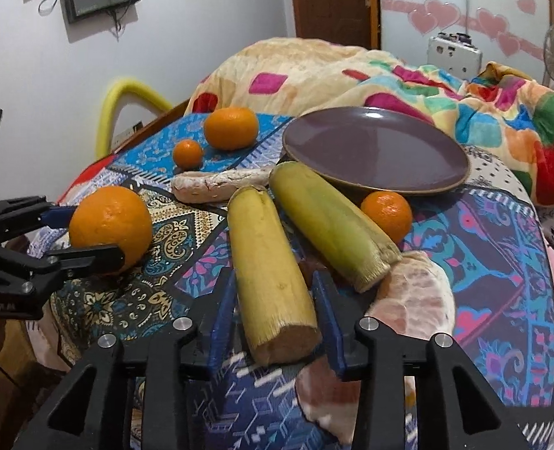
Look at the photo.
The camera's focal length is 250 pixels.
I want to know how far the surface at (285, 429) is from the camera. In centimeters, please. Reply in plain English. It's 8.8 centimeters away.
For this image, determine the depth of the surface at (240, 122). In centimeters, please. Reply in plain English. Depth: 25.7 centimeters.
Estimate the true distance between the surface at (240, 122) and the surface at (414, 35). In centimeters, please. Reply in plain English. My estimate is 196.8 centimeters.
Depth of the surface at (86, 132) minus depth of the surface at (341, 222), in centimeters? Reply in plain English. That's about 76.9 centimeters.
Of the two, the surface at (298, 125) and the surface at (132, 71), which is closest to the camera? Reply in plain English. Going with the surface at (298, 125).
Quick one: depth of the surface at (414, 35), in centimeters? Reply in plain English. It's about 129.5 centimeters away.
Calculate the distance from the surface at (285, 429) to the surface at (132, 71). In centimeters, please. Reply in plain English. Around 148.3 centimeters.
